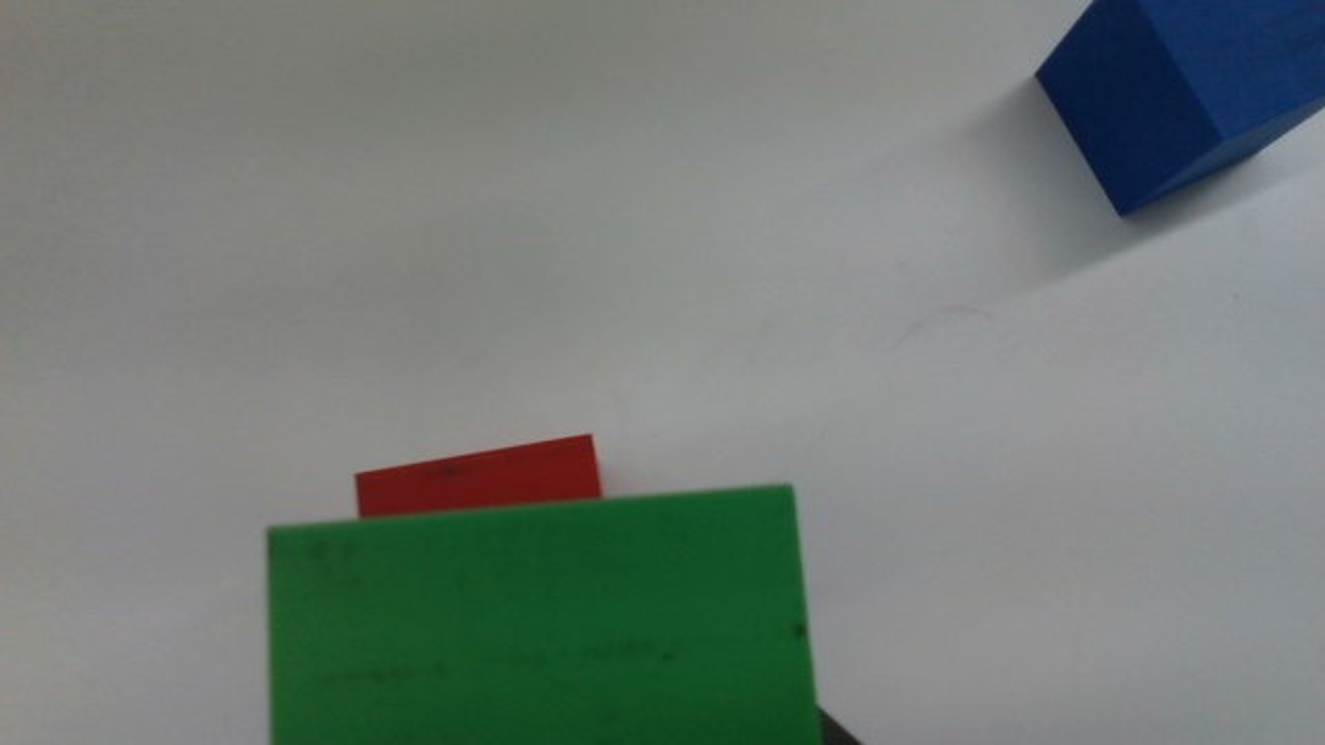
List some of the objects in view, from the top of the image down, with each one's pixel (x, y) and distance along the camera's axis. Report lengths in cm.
1. blue block: [1158, 98], 20.8 cm
2. red block: [560, 468], 18.7 cm

